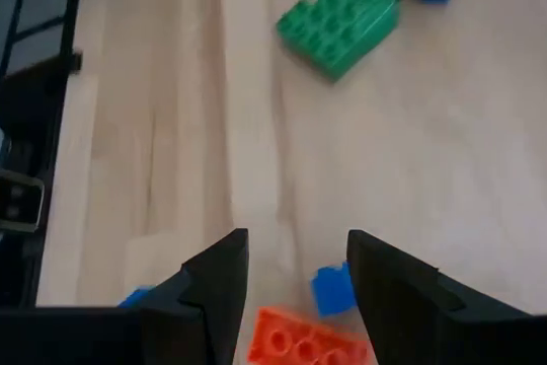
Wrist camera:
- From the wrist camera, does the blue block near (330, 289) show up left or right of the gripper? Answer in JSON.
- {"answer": "right"}
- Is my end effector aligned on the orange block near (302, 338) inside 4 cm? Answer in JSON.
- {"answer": false}
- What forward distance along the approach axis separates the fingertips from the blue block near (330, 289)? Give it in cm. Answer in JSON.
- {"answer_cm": 4.6}
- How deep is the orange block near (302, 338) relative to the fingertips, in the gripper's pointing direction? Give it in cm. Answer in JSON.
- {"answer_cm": 3.0}
